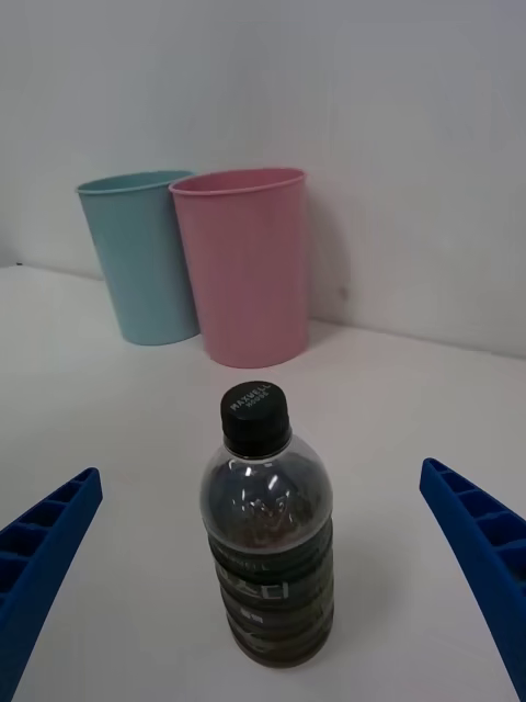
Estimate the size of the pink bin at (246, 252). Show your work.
Actual size ≈ 26.1 cm
Edges: (236, 170), (250, 366)
Size in the image = √((250 - 236)² + (366 - 170)²) = 196 px
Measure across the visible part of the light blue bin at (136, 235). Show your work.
Actual size ≈ 25.9 cm
Edges: (133, 175), (141, 343)
Size in the image = √((141 - 133)² + (343 - 175)²) = 168 px
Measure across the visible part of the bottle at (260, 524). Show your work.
Actual size ≈ 6.4 cm
Edges: (205, 525), (331, 523)
Size in the image = √((331 - 205)² + (525 - 523)²) = 126 px
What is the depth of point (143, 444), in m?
0.45
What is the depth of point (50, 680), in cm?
26.3
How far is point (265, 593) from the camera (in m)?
0.21
